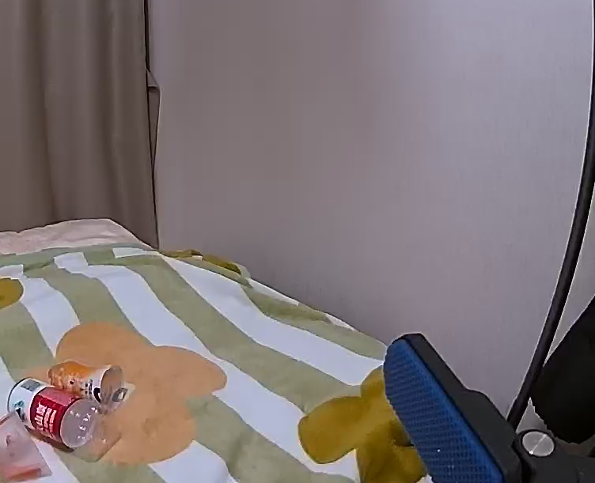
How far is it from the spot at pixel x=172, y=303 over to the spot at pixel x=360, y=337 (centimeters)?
Roughly 30.0 cm in a straight line.
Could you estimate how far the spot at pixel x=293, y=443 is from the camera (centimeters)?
50.6 cm.
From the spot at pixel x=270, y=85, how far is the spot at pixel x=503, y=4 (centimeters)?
Around 49.8 cm, point to point.
